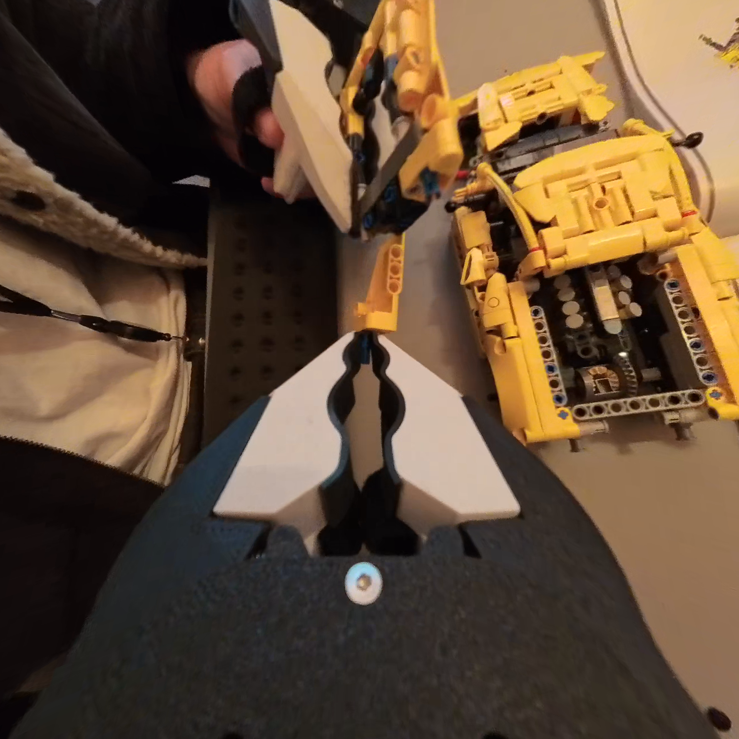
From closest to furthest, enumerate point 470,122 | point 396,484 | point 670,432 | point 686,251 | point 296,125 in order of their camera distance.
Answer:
1. point 396,484
2. point 296,125
3. point 686,251
4. point 670,432
5. point 470,122

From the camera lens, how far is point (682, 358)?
0.155 metres

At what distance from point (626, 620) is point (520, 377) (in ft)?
0.414

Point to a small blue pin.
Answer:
(365, 345)

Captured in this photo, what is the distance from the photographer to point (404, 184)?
0.101m

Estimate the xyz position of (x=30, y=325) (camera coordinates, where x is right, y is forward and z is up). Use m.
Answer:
(-0.237, 0.217, 0.031)

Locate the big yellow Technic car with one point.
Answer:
(592, 280)

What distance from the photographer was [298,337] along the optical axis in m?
0.229

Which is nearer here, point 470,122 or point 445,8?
point 470,122

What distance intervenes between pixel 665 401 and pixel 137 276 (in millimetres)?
402

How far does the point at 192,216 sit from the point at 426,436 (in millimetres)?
346

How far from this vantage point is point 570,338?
7.11 inches

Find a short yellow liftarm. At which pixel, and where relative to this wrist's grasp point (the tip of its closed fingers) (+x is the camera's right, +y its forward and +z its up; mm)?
(386, 286), offset (8, -20, 20)

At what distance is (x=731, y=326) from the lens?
14.5 cm

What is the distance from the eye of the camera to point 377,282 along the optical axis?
0.137 meters

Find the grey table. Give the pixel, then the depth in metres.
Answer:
(643,524), 0.176 metres

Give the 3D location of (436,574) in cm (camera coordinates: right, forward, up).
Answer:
(1.1, 5.1, -3.3)

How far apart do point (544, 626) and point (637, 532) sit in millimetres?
190

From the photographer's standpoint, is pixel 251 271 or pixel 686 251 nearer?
pixel 686 251

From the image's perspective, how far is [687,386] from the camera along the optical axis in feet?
0.511

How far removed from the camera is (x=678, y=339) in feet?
0.509
